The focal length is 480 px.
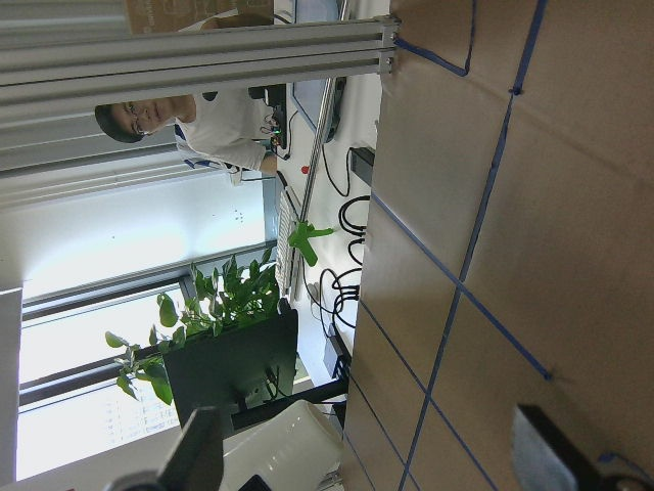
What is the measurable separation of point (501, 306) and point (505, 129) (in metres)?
0.20

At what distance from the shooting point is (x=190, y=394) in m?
1.14

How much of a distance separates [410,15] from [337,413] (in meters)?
1.02

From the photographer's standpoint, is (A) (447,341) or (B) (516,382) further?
(A) (447,341)

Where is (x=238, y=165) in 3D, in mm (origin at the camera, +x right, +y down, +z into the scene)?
(-339, -301, 1783)

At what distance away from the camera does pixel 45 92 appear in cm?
46.8

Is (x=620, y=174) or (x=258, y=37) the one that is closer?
(x=620, y=174)

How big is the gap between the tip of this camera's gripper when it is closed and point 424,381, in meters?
0.64

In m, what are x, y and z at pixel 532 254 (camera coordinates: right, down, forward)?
(0.209, 0.009, 0.488)

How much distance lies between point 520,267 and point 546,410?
16.3 cm

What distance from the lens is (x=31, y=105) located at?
1.543 ft

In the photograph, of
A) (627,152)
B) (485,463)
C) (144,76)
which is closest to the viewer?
(627,152)

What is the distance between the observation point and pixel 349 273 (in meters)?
1.04

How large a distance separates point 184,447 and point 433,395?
685 millimetres

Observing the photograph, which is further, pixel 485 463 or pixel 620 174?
pixel 485 463

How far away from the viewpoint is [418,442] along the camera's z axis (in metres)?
0.84

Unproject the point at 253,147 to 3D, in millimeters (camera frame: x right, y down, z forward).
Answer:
(-277, -359, 1750)

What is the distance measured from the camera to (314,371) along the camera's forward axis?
1.60 meters

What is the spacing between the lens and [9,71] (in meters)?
0.45

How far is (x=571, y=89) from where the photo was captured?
40.2 cm

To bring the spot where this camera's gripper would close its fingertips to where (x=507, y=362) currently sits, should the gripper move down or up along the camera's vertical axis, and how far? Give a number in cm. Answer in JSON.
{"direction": "down", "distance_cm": 8.1}

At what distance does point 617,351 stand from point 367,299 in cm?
50.7

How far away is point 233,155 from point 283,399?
0.91 metres

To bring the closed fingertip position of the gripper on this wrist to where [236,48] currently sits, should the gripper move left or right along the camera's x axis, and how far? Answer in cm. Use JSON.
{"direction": "left", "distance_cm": 11.5}

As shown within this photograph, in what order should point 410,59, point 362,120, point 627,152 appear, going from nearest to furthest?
point 627,152, point 410,59, point 362,120

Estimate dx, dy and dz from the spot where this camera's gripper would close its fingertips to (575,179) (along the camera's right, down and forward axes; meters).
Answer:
(0.206, -0.116, 0.260)

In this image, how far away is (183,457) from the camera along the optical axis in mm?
116
